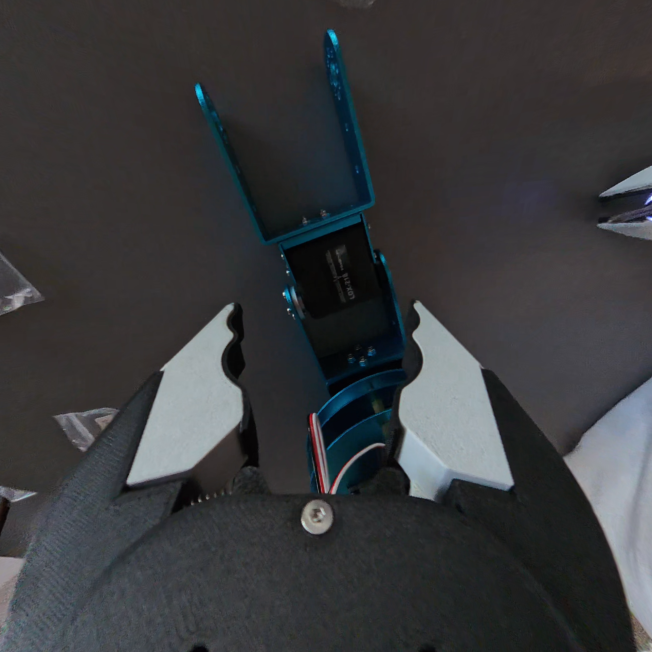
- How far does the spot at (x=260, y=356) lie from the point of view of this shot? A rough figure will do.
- approximately 0.18 m
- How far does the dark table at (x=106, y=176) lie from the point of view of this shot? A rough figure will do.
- approximately 0.13 m
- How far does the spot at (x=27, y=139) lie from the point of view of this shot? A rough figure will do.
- approximately 0.12 m
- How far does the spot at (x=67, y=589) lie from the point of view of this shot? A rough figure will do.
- approximately 0.05 m
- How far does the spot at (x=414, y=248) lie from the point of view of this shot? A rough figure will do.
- approximately 0.16 m
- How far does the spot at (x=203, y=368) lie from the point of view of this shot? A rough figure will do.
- approximately 0.09 m
